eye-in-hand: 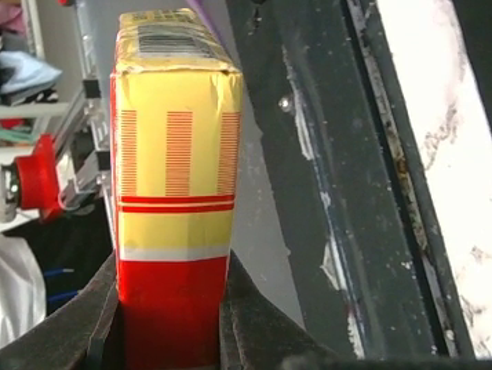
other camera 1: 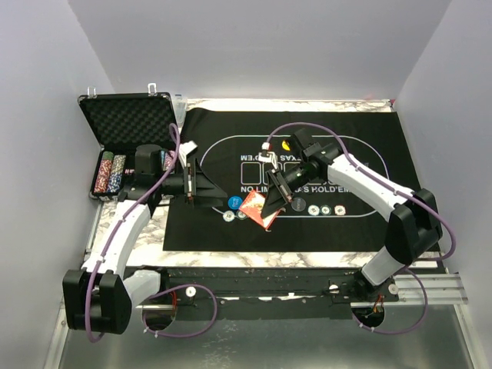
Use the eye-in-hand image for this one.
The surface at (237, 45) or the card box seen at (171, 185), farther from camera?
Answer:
The surface at (237, 45).
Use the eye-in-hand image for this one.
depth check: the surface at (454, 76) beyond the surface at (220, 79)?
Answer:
Yes.
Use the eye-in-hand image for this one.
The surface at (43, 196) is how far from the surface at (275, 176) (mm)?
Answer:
~702 mm.
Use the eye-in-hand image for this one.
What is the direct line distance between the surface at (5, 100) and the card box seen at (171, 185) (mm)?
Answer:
~2027 mm.
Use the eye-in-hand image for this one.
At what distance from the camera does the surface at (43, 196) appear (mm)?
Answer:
~1017 mm.
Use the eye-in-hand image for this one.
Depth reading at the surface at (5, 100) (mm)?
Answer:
~1896 mm.
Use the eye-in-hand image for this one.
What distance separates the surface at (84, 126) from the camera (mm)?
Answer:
~899 mm.
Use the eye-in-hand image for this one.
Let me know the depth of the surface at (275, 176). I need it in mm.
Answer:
~452 mm.
